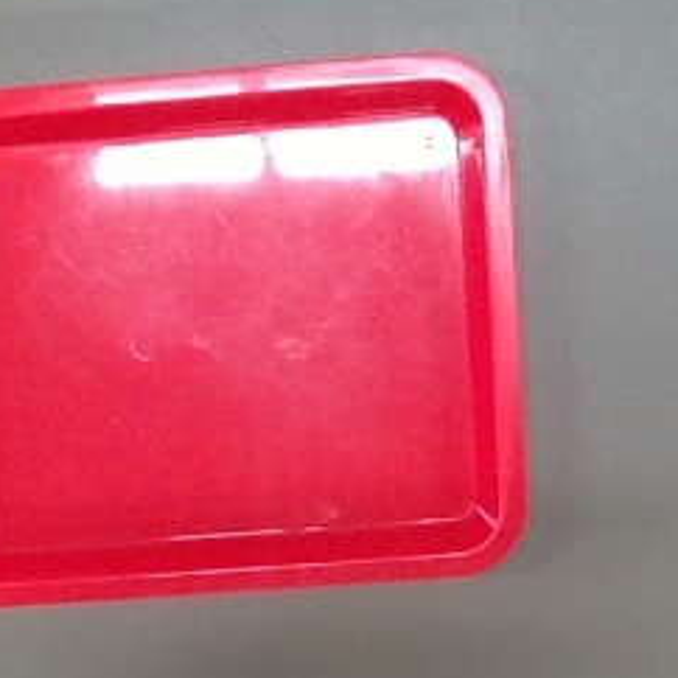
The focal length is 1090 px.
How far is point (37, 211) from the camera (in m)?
0.566
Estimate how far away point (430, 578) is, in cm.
57.2
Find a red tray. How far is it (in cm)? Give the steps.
Location: (194, 317)
Opposite edges: (171, 76), (209, 590)
Size in the image = √((209 − 171)² + (590 − 76)²) = 515 px
Actual size ≈ 25.9 cm
Distance from the camera = focal length × actual size ÷ size in the image = 1090 × 25.9 ÷ 515 = 54.8 cm
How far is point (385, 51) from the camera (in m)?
0.551
